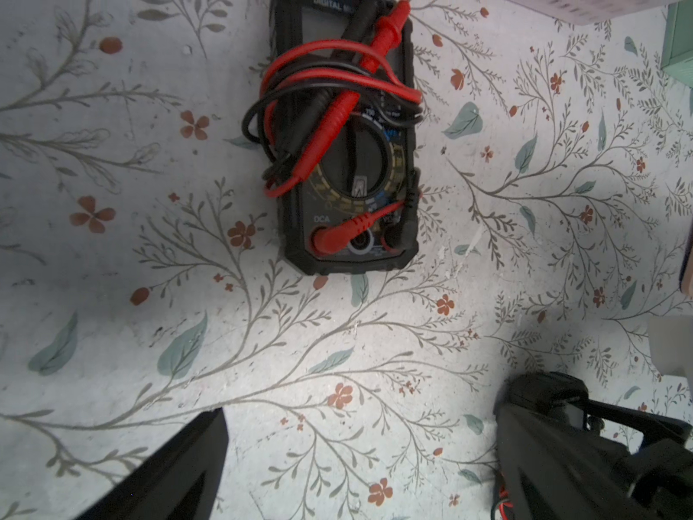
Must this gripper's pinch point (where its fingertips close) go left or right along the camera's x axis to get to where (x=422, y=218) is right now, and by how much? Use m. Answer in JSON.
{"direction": "right", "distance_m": 0.045}

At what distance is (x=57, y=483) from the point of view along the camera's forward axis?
0.427 feet

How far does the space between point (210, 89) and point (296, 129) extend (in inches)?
2.19

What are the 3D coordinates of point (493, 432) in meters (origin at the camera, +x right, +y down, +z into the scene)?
(0.117, 0.128, 0.226)

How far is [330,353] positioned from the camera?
0.170 meters

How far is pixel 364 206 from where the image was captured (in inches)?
5.13

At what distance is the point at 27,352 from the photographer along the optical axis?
12.2 cm

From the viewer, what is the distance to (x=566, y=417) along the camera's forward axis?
0.692ft

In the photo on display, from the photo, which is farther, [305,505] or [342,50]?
[305,505]

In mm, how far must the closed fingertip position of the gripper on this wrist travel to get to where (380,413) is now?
102

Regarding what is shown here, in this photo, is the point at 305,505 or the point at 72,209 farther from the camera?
the point at 305,505

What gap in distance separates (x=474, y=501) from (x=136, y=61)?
1.093 feet

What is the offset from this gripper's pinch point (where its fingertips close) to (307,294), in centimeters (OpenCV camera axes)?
(-2.5, -3.3, 6.7)

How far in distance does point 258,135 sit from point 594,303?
1.024ft

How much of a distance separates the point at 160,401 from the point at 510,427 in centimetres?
14.9

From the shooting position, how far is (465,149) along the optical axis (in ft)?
0.628

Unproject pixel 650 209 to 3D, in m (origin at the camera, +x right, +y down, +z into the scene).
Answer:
(0.306, -0.047, 0.280)

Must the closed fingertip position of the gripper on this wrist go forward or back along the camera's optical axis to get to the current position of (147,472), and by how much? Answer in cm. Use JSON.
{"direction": "back", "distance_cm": 2.4}

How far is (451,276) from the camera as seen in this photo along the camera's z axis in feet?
0.647

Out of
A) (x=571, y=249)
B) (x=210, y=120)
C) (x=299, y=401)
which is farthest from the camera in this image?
(x=571, y=249)

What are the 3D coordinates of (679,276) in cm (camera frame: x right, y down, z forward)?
(37.7, 1.7, 31.3)

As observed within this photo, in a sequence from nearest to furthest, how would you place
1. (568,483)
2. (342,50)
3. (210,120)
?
(568,483) < (342,50) < (210,120)

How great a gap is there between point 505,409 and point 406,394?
109mm

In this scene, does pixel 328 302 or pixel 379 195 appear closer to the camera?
pixel 379 195

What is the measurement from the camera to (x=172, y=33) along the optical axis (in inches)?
5.09

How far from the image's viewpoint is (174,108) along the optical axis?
13.2 cm

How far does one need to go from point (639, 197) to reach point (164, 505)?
0.400 metres
